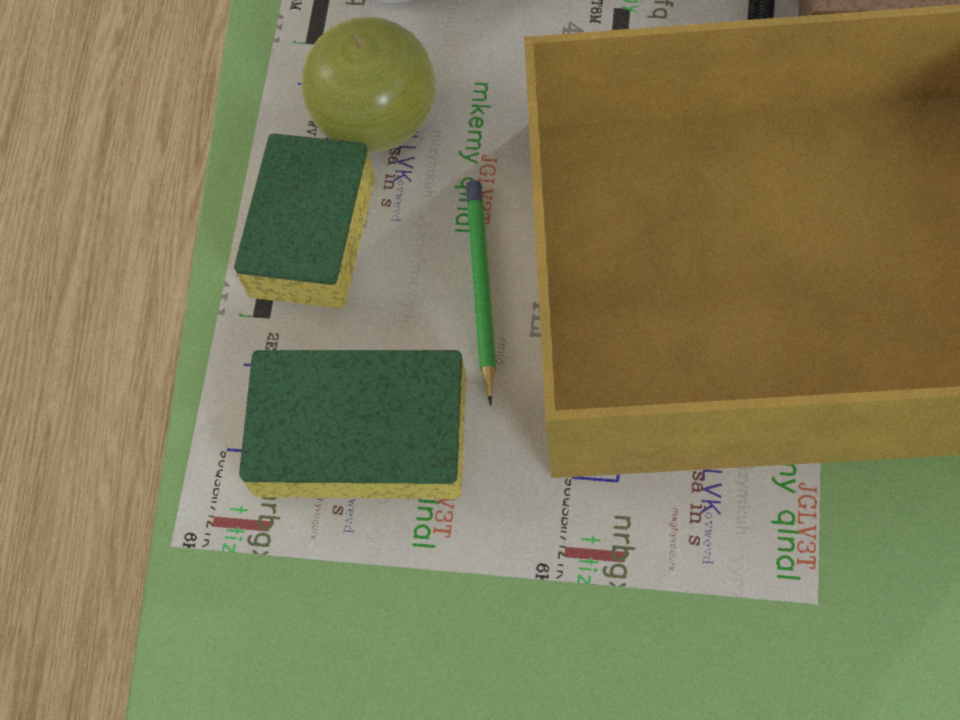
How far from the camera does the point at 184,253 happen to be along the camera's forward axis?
171.2cm

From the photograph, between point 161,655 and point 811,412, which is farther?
point 161,655

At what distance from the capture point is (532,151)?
75.0cm

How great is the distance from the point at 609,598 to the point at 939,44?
357mm

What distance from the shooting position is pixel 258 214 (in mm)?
803

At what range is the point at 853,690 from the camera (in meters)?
0.710

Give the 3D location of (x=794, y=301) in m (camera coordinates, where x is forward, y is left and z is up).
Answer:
(0.794, -0.175, 0.033)

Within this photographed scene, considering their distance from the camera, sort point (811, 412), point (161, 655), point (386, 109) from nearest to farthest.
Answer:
point (811, 412) < point (161, 655) < point (386, 109)

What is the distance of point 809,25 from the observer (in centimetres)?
77.1

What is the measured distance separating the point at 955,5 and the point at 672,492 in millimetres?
304

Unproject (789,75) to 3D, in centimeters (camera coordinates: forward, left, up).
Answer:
(81.3, -17.7, 16.3)

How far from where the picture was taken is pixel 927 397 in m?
0.678

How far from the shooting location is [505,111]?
0.862 meters

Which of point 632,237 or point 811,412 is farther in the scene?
point 632,237

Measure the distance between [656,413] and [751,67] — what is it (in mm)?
236

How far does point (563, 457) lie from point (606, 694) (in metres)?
0.122

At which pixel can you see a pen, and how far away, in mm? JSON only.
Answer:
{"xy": [481, 285], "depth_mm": 805}

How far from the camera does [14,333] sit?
168.5cm
